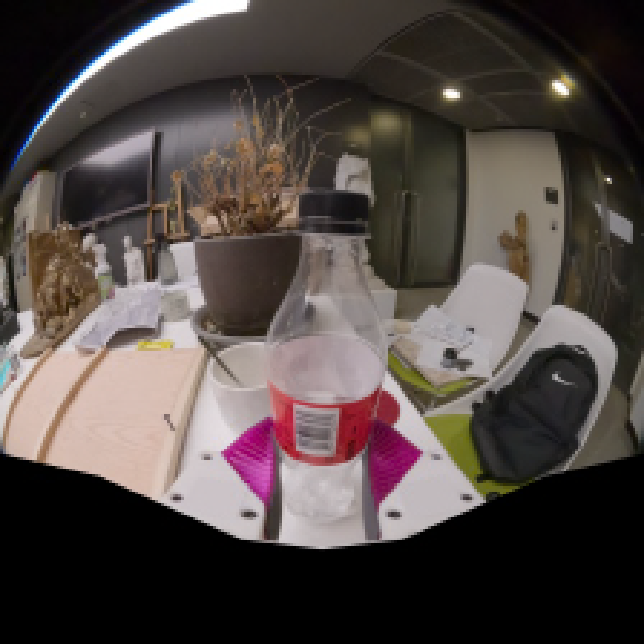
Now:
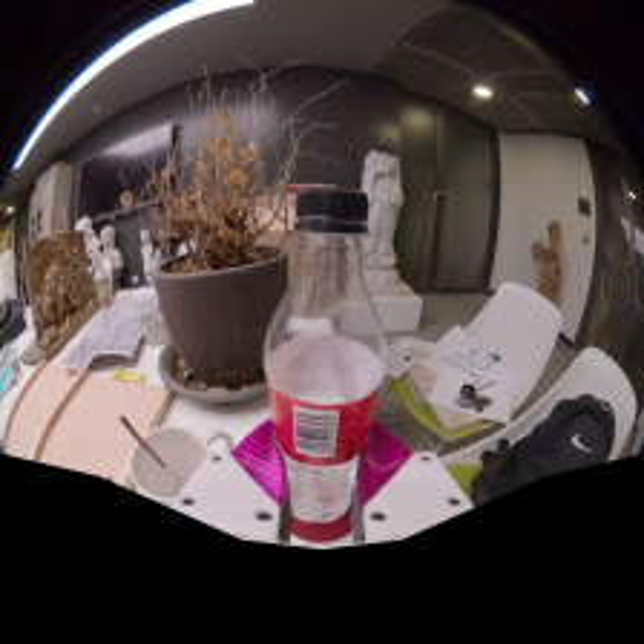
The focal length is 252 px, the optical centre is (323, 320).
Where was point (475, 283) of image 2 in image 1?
[445, 275]
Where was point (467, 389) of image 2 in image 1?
[449, 352]
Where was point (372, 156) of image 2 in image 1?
[345, 159]
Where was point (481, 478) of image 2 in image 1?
[477, 418]
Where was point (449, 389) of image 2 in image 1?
[433, 355]
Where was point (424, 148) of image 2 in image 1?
[392, 150]
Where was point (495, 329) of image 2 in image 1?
[468, 304]
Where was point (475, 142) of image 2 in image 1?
[442, 142]
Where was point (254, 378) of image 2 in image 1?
hidden
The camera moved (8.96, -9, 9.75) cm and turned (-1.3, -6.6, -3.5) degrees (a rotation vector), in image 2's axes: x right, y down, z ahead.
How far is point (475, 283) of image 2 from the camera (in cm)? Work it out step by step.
Match in image 1: (445, 275)
Lens distortion: too large to triangulate
Estimated depth ~ 310.1 cm
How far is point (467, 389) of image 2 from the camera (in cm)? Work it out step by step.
Match in image 1: (449, 352)
Lens distortion: too large to triangulate
Estimated depth ~ 67.2 cm
